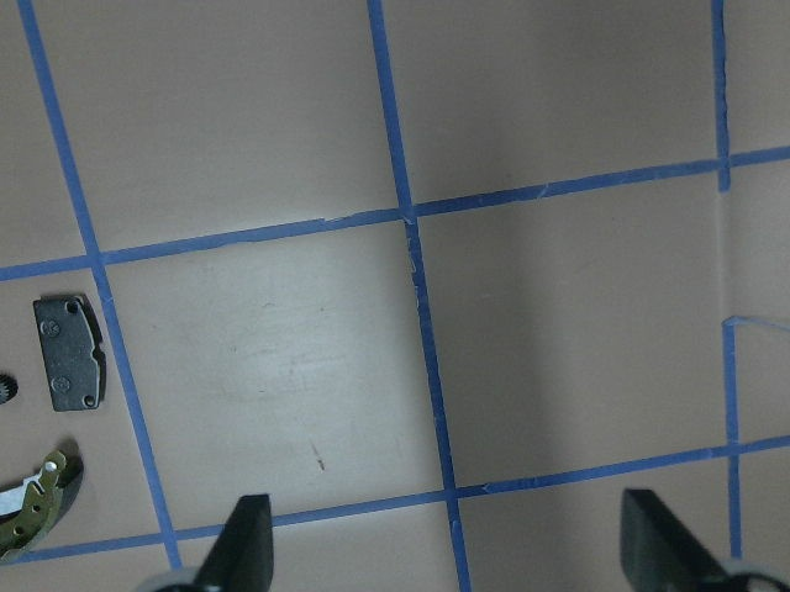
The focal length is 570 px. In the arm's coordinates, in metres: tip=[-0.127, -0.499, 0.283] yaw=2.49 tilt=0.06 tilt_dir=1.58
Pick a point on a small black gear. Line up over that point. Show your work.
Small black gear: at (9, 387)
Going straight down, the gripper lands at: (401, 310)
Offset right in the picture ≈ -0.310 m
Offset up in the picture ≈ -0.053 m
Picture right, in the arm's axes = (cos(yaw), sin(yaw)) = (cos(2.49), sin(2.49)) = (-0.795, 0.606)
Picture up, in the arm's axes = (-sin(yaw), cos(yaw)) = (-0.606, -0.795)
Move = offset right * picture right + offset up * picture up = -0.310 * (-0.795, 0.606) + (-0.053) * (-0.606, -0.795) = (0.279, -0.146) m
Goal = tip + move = (-0.127, -0.499) + (0.279, -0.146) = (0.152, -0.645) m
Length of the move = sqrt(0.279^2 + (-0.146)^2) = 0.315 m
Lined up to begin with (within 0.02 m)? 0.315 >= 0.02, so no
